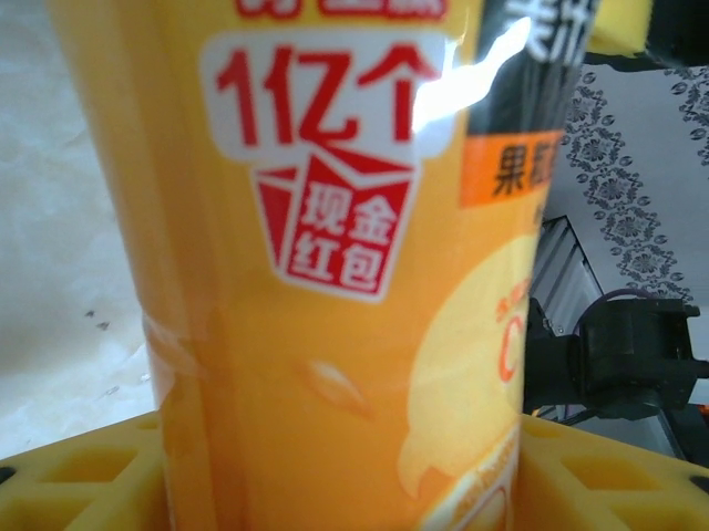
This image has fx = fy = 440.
the spot at pixel (616, 35) camera distance	12 cm
the spot at pixel (37, 235) depth	20 cm
the spot at pixel (469, 445) camera range	6 cm
